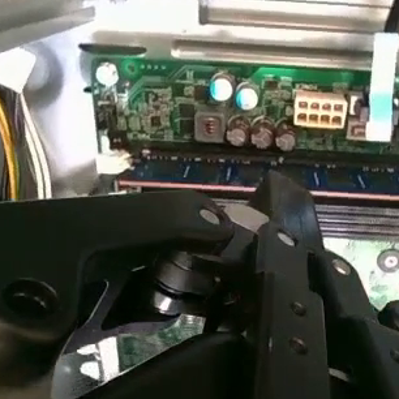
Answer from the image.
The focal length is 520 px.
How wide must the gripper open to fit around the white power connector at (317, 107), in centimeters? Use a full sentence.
In reality, the white power connector at (317, 107) is 1.3 centimeters wide.
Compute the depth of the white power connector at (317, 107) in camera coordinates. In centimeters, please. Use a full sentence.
The white power connector at (317, 107) sits 18.5 centimeters from the camera.
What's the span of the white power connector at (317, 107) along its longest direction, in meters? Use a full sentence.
Judging from the image, the white power connector at (317, 107) is about 0.019 meters long.
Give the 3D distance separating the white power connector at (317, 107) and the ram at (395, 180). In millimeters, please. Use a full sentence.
distance from the white power connector at (317, 107) to the ram at (395, 180) is roughly 38 millimeters
